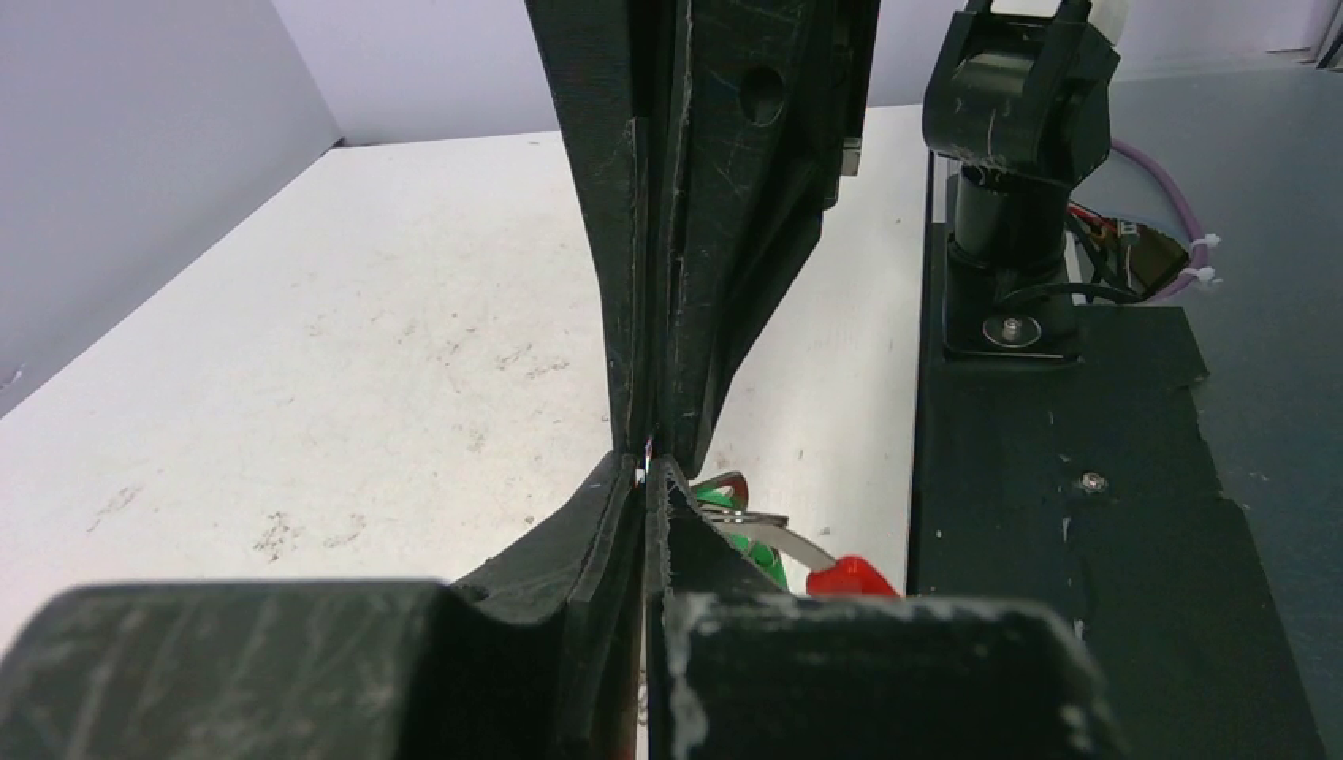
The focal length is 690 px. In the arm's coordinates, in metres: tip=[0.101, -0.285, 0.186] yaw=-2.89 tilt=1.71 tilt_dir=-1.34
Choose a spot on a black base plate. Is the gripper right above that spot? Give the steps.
Black base plate: pixel (1077, 524)
Going straight down, the gripper lands at: (644, 465)
Error right in the picture ~ 0.159 m
Error up in the picture ~ 0.089 m (as if seen from straight overhead; perspective puts the point's pixel below the landing spot)
Picture right, in the arm's axes = (cos(yaw), sin(yaw)) = (cos(-2.89), sin(-2.89)) = (-0.969, -0.249)
Picture up, in the arm's axes = (-sin(yaw), cos(yaw)) = (0.249, -0.969)
Move = error right * picture right + error up * picture up = 0.159 * (-0.969, -0.249) + 0.089 * (0.249, -0.969) = (-0.132, -0.126) m
New position = tip + move = (0.101, -0.285) + (-0.132, -0.126) = (-0.031, -0.411) m
Distance to move = sqrt((-0.132)**2 + (-0.126)**2) = 0.182 m
Lined up (within 0.02 m)? 0.182 >= 0.02, so no
